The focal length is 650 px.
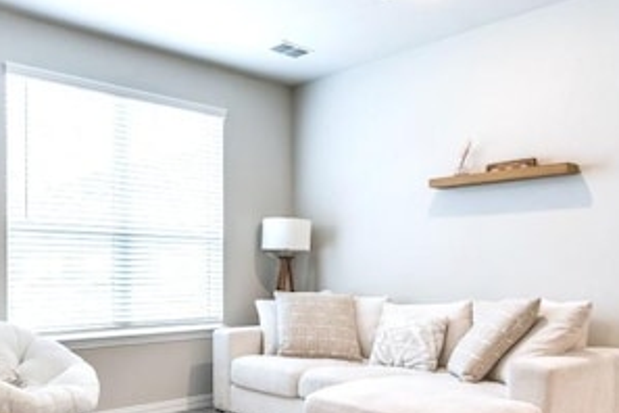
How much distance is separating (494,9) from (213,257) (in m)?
2.59

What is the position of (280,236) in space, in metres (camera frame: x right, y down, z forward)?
(-0.26, 0.25, 5.20)

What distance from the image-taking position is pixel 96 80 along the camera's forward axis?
14.4ft

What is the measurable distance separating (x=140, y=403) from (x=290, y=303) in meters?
1.29

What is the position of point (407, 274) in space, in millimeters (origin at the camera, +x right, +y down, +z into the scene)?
(694, 517, 4929)

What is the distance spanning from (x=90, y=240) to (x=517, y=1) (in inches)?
121

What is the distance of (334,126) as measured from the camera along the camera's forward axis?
18.2 feet

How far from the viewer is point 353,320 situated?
4654mm

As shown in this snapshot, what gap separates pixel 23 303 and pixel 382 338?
2.32 meters

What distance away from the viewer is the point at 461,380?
3641 millimetres

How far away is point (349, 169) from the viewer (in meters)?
5.40

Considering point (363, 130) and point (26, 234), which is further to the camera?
point (363, 130)

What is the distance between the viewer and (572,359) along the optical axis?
3311 millimetres

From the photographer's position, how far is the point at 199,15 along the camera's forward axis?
424 cm

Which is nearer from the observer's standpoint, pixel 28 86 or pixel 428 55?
pixel 28 86

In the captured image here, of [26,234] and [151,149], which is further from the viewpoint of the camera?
[151,149]

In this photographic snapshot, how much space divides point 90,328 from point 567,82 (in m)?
3.38

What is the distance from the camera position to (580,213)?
164 inches

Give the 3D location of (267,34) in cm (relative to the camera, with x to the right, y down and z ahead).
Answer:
(-32, -117, 463)

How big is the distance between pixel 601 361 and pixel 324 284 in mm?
2439

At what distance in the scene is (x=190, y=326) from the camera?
4822mm

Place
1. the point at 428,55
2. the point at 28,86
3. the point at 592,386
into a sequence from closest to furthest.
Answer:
the point at 592,386, the point at 28,86, the point at 428,55

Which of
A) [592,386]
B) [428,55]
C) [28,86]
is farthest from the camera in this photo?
[428,55]
